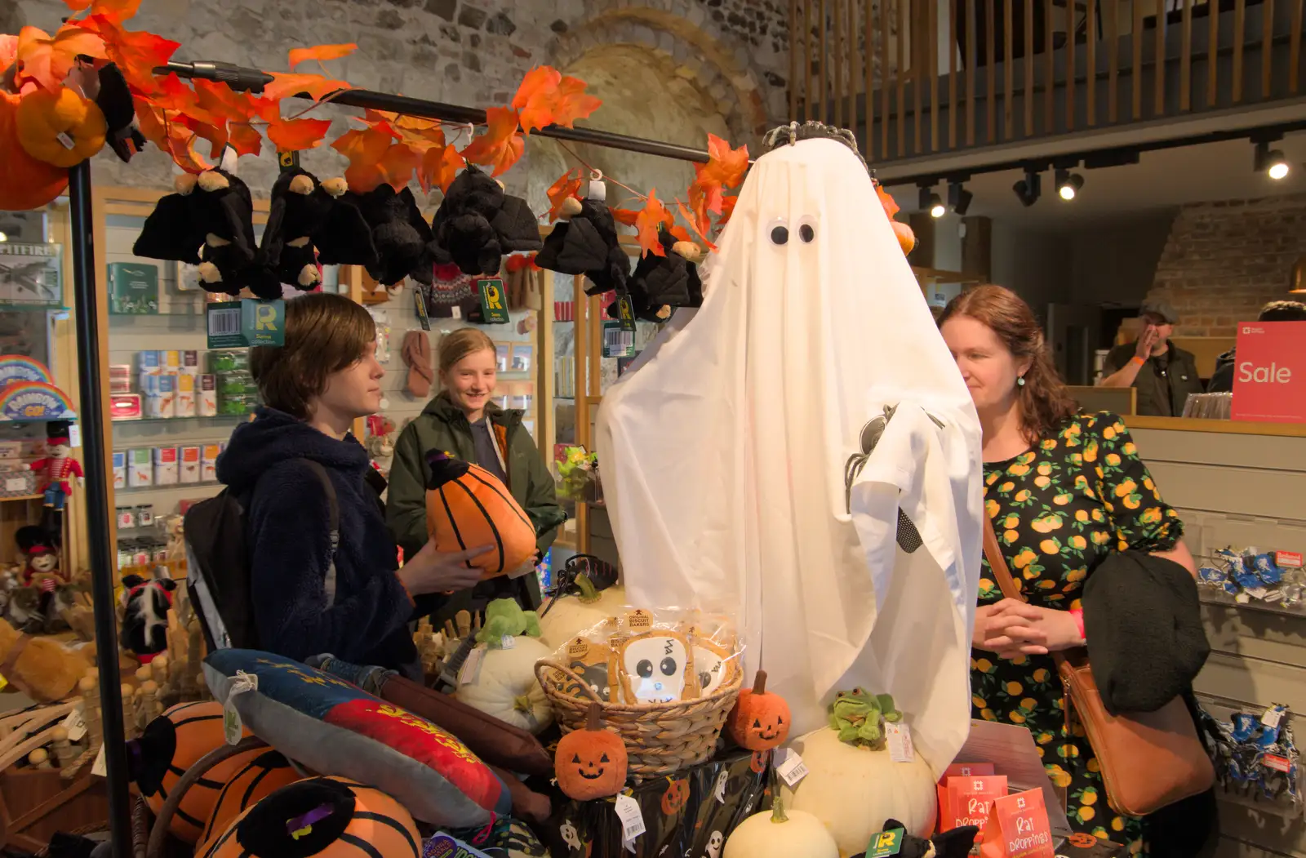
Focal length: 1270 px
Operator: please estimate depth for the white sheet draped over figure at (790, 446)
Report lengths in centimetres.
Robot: 204.5
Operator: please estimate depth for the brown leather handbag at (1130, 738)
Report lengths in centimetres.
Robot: 223.3
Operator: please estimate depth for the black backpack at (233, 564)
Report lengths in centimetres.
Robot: 184.7
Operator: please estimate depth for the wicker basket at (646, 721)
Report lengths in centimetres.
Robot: 173.7
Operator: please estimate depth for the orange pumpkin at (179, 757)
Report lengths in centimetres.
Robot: 176.7
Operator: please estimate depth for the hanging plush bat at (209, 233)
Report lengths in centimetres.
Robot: 177.3
